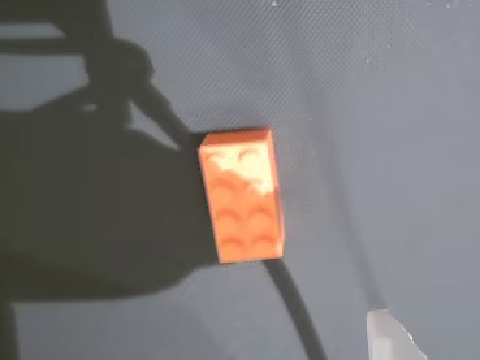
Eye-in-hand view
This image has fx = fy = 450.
How wide is the lego block seen at [237, 161] from the gripper's point of view? Round it.
Answer:
2 cm
Next: overall length of the lego block seen at [237, 161].
(A) 1 cm
(B) 7 cm
(C) 2 cm
(D) 3 cm
Answer:
D
Tell me the distance from the viewpoint to the lego block seen at [237, 161].
(A) 8 cm
(B) 11 cm
Answer:
B
